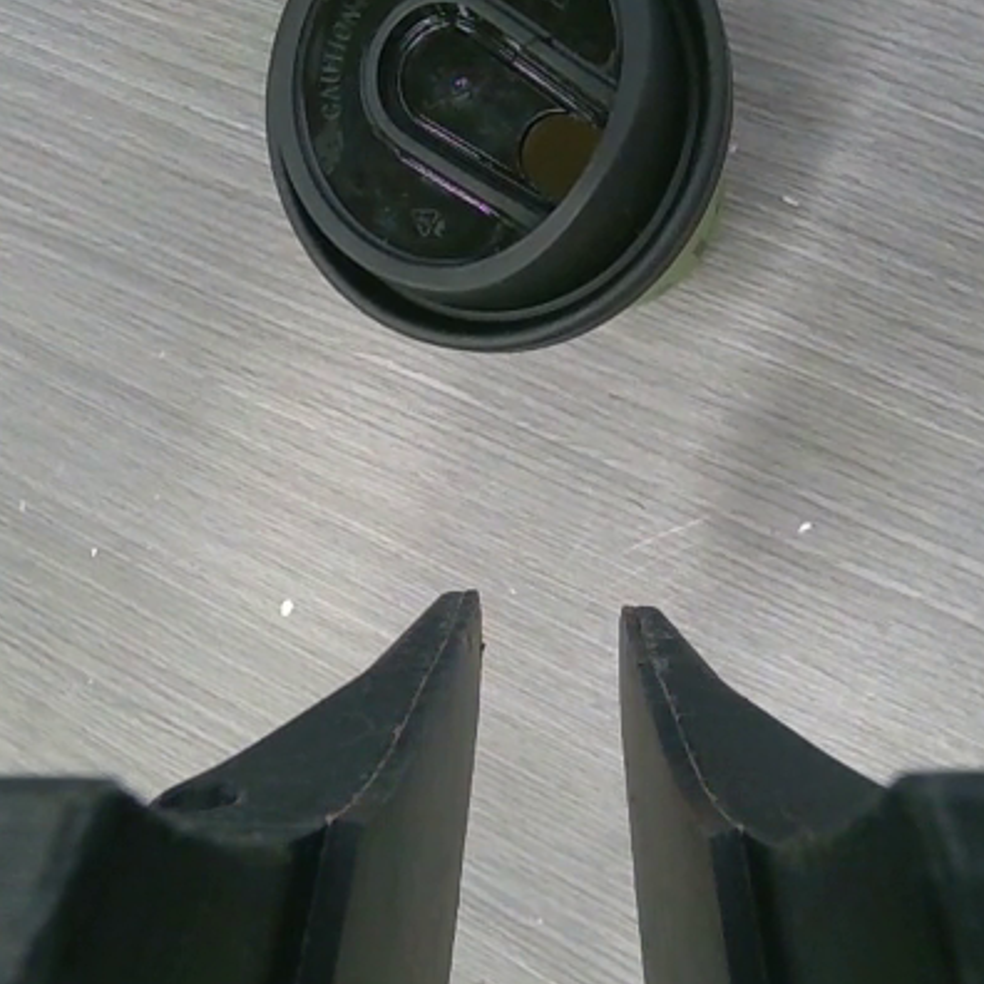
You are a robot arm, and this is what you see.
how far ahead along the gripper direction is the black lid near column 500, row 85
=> About 80 millimeters.
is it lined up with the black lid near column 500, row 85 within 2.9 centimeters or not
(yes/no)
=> No.
